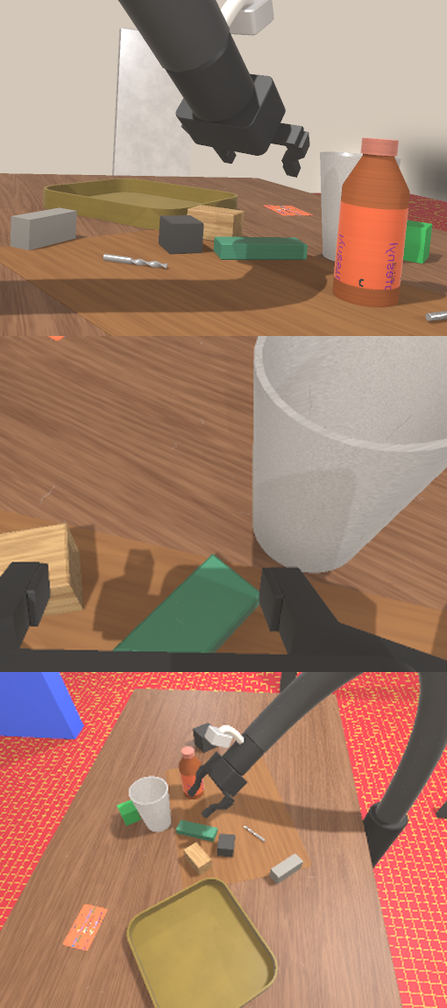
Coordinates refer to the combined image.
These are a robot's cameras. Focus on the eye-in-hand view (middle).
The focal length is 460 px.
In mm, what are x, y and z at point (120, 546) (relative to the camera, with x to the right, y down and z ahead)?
(-59, 24, 254)

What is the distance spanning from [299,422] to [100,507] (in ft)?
0.499

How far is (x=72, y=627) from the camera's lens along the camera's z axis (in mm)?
226

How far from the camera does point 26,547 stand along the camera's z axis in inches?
8.31

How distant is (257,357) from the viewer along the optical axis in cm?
17.5

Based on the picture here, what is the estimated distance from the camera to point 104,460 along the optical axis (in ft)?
0.949

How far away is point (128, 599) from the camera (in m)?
0.237

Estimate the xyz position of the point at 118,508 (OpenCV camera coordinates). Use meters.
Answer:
(-0.064, 0.003, 0.269)

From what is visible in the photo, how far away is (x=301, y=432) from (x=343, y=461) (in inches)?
0.67

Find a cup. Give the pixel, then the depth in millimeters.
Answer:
[367, 394], 232 millimeters

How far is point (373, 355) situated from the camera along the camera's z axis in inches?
8.59

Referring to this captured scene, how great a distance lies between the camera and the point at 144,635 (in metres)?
0.210

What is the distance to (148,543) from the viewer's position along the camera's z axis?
25.7 centimetres

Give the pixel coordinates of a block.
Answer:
(196, 612)
